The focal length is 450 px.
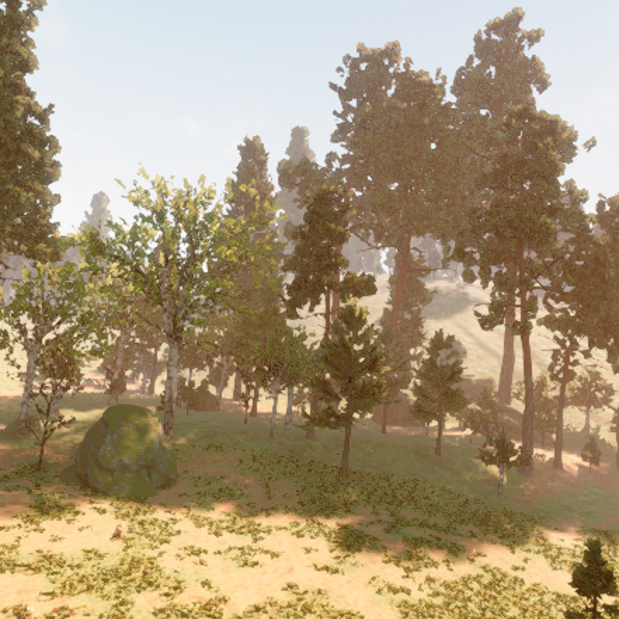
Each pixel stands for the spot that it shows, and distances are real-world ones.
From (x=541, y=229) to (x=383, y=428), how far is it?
25.7 m

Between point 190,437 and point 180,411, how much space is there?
1256 centimetres

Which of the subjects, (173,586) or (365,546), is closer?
(173,586)

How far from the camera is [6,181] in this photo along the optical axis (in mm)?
39316

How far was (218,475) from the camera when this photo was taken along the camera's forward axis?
34.1 metres

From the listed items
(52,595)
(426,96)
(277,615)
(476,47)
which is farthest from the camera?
(476,47)

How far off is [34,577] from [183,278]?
2513 cm

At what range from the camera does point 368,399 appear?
34.4m

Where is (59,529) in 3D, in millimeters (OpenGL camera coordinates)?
(-11988, -10571, -22460)

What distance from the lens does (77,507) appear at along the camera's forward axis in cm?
2567

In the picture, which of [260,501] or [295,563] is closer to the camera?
[295,563]

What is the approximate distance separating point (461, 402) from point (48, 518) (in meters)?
31.9

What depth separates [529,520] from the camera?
32.5 meters

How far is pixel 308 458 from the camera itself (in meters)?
38.6

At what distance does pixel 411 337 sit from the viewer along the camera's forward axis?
62413mm

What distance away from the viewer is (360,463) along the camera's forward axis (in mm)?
39211

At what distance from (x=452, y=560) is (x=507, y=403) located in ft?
127

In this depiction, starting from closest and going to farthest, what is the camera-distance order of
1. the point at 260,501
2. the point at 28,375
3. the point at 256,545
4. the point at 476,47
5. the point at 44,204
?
the point at 256,545 → the point at 260,501 → the point at 28,375 → the point at 44,204 → the point at 476,47

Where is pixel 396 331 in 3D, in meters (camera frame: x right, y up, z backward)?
(12.29, -3.03, -62.60)

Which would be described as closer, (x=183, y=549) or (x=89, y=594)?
(x=89, y=594)

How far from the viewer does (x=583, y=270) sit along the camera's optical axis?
42.9 meters

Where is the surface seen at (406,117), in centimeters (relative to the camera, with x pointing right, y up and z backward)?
(1346, 2657, -6048)

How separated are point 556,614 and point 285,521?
48.6 ft
